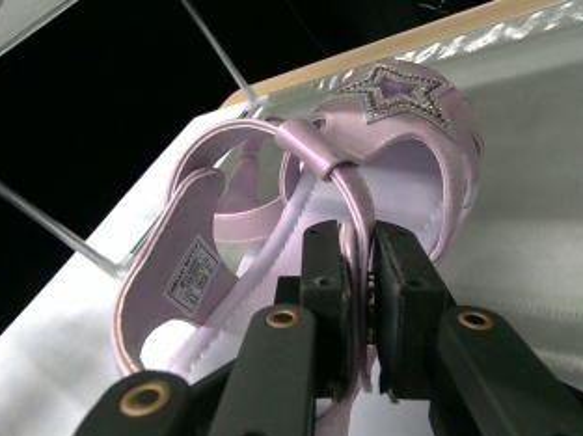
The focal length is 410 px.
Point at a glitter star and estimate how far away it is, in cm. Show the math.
Position in the image: (395, 92)
Edges: (340, 87), (440, 103)
Size in the image = √((440 - 340)² + (103 - 87)²) = 101 px
Physical size ≈ 3.4 cm
Distance = focal length × physical size / size in the image = 410 × 3.4 / 101 = 13.8 cm
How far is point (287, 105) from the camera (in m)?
0.437
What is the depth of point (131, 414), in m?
0.053
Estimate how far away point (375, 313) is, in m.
0.087
